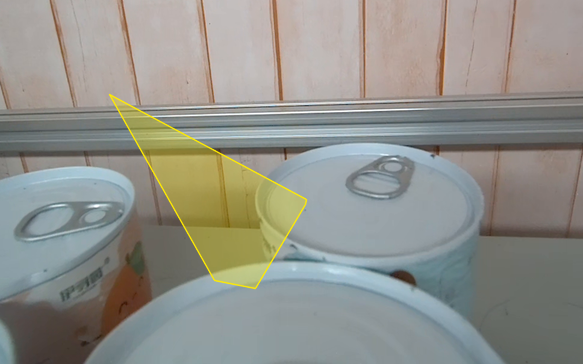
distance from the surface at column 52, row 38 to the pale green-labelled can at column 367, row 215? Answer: Straight-line distance, the surface at column 52, row 38 to the pale green-labelled can at column 367, row 215: 14.6 in.
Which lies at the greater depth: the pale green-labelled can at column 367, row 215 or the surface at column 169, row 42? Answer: Between the pale green-labelled can at column 367, row 215 and the surface at column 169, row 42, the greater distance from the camera belongs to the surface at column 169, row 42.
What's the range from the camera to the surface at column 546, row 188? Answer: The surface at column 546, row 188 has a depth from the camera of 14.3 in.
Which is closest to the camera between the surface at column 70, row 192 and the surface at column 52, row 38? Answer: The nearer to the camera, of the surface at column 70, row 192 and the surface at column 52, row 38, is the surface at column 70, row 192.
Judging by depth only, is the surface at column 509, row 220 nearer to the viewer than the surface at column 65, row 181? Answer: No
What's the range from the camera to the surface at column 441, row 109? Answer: The z-distance from the camera to the surface at column 441, row 109 is 12.2 in.
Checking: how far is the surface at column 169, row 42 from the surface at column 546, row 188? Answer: The surface at column 169, row 42 and the surface at column 546, row 188 are 14.2 in apart.
